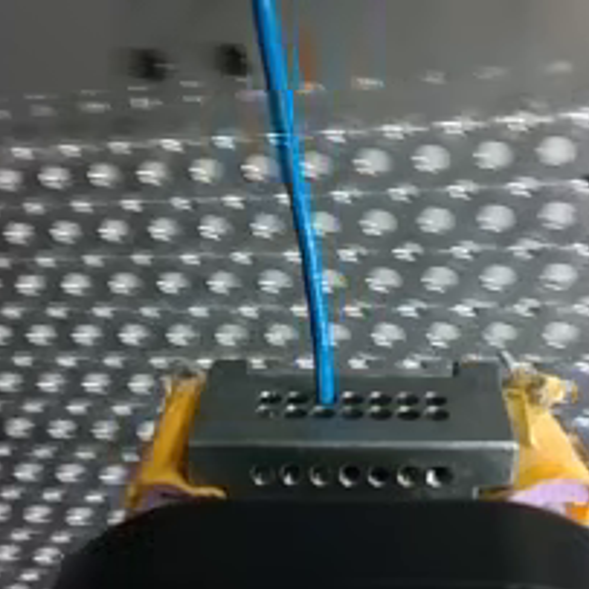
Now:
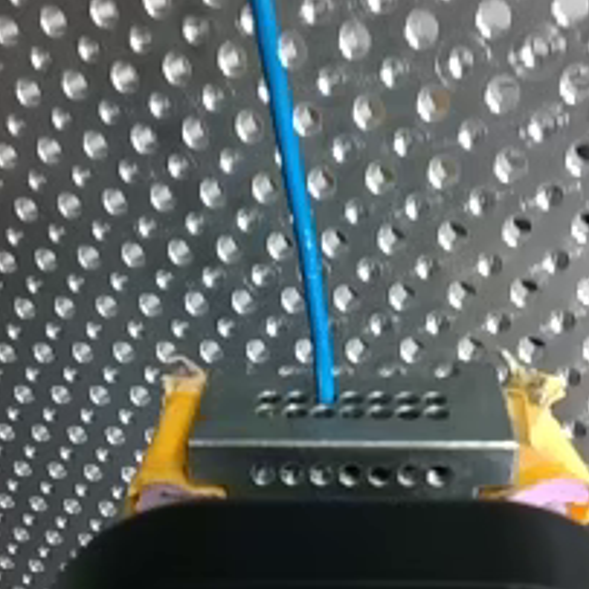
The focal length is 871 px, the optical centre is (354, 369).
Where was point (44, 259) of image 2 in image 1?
out of view
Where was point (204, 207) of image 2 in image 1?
out of view
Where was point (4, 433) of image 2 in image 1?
out of view
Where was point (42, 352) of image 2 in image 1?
out of view
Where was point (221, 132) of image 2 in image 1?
out of view
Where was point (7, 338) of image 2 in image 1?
out of view
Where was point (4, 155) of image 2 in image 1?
out of view
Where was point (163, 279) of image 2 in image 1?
out of view
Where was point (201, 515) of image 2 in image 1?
on the gripper
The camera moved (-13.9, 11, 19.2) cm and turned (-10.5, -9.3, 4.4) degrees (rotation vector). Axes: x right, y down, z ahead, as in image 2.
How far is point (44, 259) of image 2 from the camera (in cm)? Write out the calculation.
Match in image 1: out of view, so can't triangulate
Depth ≈ 33.0 cm
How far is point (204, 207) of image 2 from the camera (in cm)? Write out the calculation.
Match in image 1: out of view, so can't triangulate
Depth ≈ 29.1 cm
